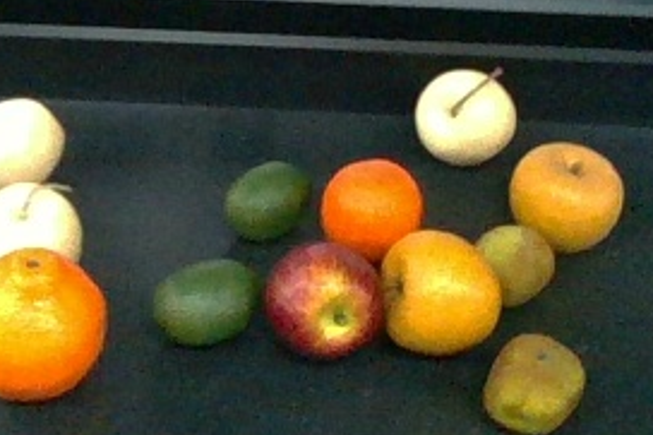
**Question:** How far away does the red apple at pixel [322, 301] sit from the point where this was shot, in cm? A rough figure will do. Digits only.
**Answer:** 66

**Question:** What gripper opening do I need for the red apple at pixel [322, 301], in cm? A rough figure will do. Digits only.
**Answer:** 8

